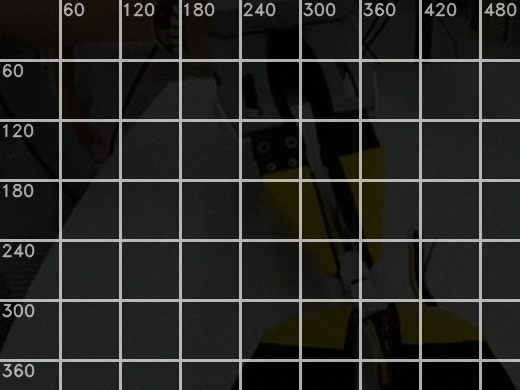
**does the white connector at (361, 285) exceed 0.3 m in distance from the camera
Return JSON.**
{"estimate": false}

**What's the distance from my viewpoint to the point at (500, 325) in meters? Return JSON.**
{"estimate_m": 0.148}

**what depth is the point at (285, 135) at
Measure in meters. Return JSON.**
{"estimate_m": 0.169}

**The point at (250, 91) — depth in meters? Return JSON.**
{"estimate_m": 0.182}

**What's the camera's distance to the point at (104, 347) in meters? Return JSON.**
{"estimate_m": 0.175}

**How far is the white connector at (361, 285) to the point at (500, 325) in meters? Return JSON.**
{"estimate_m": 0.078}

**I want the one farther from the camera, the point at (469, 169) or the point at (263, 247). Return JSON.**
{"estimate": "point at (469, 169)"}

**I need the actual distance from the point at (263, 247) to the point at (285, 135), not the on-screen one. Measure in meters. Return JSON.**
{"estimate_m": 0.084}

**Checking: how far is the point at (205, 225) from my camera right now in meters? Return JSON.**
{"estimate_m": 0.254}

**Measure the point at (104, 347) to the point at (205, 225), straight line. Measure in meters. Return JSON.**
{"estimate_m": 0.108}

